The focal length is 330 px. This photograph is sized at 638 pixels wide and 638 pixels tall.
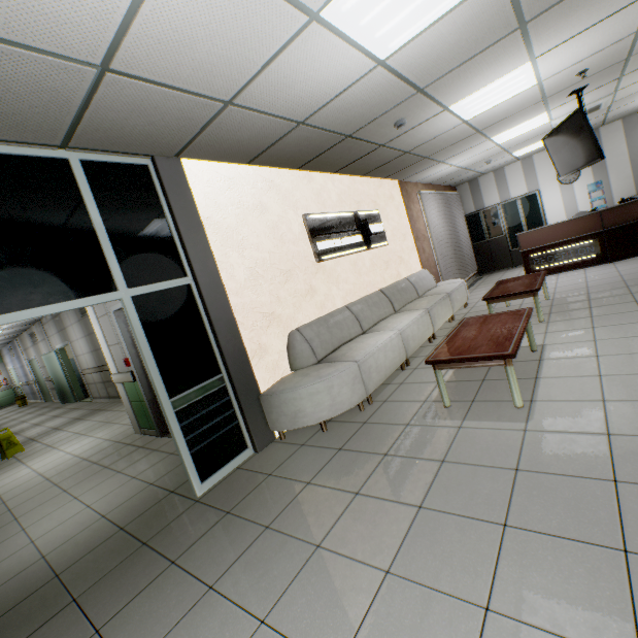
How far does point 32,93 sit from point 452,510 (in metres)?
3.74

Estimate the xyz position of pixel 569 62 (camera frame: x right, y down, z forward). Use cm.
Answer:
(321, -329, 424)

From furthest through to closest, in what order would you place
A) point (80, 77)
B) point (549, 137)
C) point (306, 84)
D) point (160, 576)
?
point (549, 137), point (306, 84), point (160, 576), point (80, 77)

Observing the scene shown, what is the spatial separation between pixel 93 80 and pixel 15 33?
1.59 feet

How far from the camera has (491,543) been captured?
1.78m

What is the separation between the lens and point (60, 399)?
12709 mm

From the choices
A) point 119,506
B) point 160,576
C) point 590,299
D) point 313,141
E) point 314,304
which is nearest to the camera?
point 160,576

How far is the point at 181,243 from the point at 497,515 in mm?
3456

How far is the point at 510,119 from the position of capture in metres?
5.86

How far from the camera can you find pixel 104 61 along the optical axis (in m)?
2.02

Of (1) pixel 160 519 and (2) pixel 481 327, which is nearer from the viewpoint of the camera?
(1) pixel 160 519

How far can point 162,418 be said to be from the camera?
5.24 m

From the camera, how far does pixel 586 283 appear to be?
20.8 ft

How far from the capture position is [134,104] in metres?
2.47

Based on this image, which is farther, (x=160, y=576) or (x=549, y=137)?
(x=549, y=137)

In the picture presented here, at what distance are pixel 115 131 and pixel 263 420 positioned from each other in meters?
3.09

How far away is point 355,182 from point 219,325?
427cm

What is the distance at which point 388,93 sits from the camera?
11.6 ft

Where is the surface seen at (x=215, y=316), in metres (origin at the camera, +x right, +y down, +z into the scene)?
(-1.10, -0.02, 3.51)

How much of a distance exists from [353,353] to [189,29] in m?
3.30

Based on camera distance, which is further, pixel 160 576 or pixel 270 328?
pixel 270 328

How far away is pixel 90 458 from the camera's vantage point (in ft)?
17.3

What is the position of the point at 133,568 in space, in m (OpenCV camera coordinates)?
(-1.38, 1.85, 2.44)
